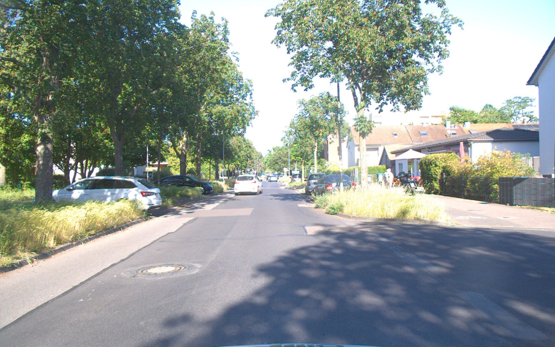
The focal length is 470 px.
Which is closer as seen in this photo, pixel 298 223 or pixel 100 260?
pixel 100 260

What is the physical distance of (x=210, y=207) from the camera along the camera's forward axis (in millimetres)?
22059

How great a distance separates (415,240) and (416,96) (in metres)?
8.23

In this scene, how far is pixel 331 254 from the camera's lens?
861 cm

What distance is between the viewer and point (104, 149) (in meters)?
39.5

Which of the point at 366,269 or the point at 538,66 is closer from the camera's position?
the point at 366,269

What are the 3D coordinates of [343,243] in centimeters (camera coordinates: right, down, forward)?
(129, 146, 980)

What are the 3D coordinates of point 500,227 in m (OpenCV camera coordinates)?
(5.94, 1.46, 12.70)

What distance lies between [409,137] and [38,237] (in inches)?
2949

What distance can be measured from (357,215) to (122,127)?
14249 millimetres

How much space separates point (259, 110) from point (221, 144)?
10.7 m

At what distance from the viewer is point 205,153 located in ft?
185

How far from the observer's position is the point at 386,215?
49.2 ft

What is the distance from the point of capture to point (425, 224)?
43.9 feet

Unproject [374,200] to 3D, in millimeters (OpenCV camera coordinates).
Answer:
(3198, 998, 16184)

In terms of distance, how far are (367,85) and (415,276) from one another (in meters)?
13.1

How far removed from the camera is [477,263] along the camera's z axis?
24.7 ft

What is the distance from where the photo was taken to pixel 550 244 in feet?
30.4

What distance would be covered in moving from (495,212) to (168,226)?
1085 centimetres

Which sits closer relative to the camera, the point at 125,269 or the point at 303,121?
the point at 125,269

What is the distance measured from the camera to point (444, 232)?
1133 cm

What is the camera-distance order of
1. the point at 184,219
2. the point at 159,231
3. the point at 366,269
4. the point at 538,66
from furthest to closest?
1. the point at 538,66
2. the point at 184,219
3. the point at 159,231
4. the point at 366,269

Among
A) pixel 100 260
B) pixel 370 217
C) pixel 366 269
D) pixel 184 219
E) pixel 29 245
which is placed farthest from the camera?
pixel 184 219
